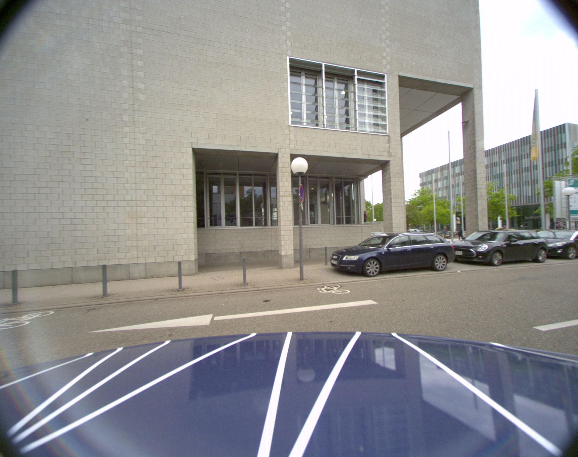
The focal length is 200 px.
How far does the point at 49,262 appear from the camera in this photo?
21.3 feet

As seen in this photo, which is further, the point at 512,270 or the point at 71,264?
the point at 512,270

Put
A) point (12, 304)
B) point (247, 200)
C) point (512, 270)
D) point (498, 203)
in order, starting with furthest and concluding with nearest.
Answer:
1. point (498, 203)
2. point (247, 200)
3. point (512, 270)
4. point (12, 304)

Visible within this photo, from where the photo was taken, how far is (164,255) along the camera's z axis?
727 centimetres

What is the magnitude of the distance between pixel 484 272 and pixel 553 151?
8261cm

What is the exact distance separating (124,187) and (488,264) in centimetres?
1400

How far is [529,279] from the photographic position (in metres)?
6.74

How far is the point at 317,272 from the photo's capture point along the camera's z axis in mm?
8258

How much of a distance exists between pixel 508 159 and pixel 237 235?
92.6 m

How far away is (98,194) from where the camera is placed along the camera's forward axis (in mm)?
6797

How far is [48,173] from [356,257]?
10.3 meters

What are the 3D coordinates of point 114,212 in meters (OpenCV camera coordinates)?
(-5.98, -0.62, 6.92)

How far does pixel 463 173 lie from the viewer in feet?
37.5

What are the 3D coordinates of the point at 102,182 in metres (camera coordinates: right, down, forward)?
(-6.31, -1.63, 6.82)

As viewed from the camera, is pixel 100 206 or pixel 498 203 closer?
pixel 100 206

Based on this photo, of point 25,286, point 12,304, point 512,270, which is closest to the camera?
point 12,304

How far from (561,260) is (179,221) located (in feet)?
56.5

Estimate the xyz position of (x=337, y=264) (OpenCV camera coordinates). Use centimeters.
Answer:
(166, 118, 714)

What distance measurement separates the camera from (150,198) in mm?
7164

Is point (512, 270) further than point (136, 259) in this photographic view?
Yes

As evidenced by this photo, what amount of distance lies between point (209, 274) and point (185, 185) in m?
3.60

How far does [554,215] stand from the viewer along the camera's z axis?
16.3m

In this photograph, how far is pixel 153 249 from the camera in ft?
23.6
